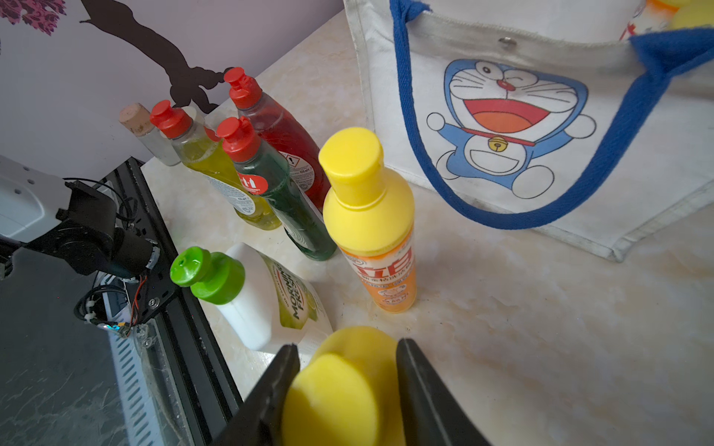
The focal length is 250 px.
**Towing the white bottle at x=269, y=304 and the tall orange plastic dish-soap bottle at x=368, y=211 away from the lens together, is the white bottle at x=269, y=304 the trailing one?**
No.

**Assuming they are the same real size, which would fill more of this camera's frame, the tall orange plastic dish-soap bottle at x=368, y=211 or the white bottle at x=269, y=304?**
The tall orange plastic dish-soap bottle.

**Bucketing x into two bins where bin 0 is the right half, which does the part of the bag at x=509, y=123 fall in, column 0 or column 1?**
Column 0.

